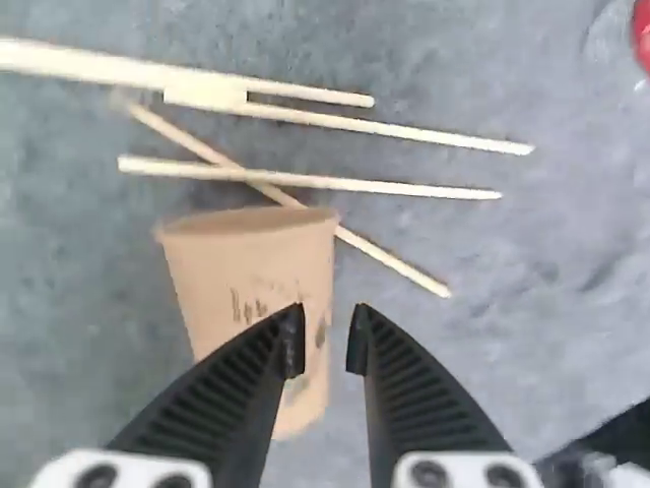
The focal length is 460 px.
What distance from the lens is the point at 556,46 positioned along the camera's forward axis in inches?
10.36

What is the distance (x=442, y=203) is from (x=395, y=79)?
2.79 inches

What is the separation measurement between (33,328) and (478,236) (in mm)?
230

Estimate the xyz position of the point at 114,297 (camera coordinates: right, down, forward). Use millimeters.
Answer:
(-106, 25, 220)

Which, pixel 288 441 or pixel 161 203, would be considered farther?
pixel 288 441

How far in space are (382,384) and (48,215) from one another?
0.614 ft

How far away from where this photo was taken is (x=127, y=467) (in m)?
0.072

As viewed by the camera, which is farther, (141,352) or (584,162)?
(584,162)

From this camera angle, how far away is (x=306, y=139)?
235mm

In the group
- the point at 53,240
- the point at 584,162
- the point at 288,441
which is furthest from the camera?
the point at 584,162

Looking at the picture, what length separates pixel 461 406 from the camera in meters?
0.093

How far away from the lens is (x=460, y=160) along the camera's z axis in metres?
0.253

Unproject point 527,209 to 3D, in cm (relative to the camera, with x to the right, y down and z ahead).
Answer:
(11.0, -2.0, 26.3)

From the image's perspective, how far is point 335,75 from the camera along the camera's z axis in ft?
0.777

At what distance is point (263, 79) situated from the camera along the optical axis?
22.9cm

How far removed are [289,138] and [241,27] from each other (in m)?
0.058

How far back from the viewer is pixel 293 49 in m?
0.231

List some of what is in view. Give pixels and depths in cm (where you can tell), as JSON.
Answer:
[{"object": "desk", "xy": [527, 305], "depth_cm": 26.6}, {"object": "paper cup", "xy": [249, 276]}, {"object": "chopsticks", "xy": [304, 182], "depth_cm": 23.3}]
